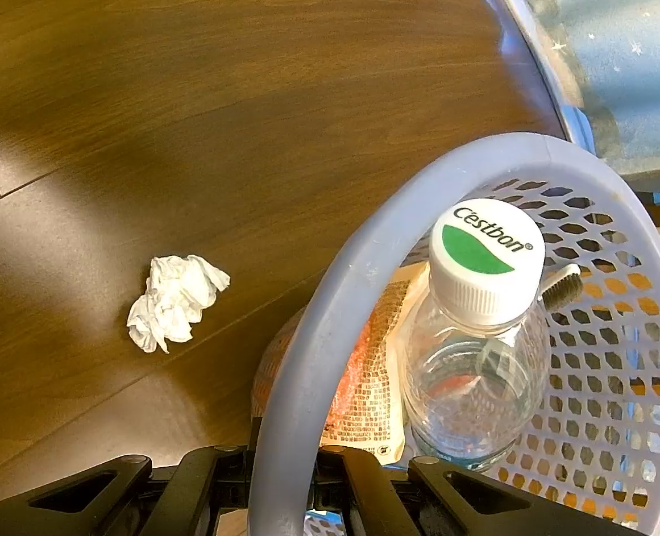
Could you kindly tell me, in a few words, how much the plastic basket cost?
Can't tell from the photo
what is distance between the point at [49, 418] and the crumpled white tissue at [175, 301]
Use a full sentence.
The distance of the point at [49, 418] from the crumpled white tissue at [175, 301] is about 0.103 m.
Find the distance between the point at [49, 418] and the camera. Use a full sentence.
The point at [49, 418] lies at roughly 0.189 m from the camera.
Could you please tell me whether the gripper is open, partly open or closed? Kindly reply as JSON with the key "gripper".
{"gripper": "partly open"}
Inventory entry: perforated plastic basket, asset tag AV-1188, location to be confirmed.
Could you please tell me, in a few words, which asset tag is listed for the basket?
Asset tag AV-1188
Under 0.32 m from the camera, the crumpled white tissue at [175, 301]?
Yes
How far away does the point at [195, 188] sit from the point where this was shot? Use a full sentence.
The z-distance from the camera to the point at [195, 188] is 0.260 m.
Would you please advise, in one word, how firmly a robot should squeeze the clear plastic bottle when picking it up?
Gently
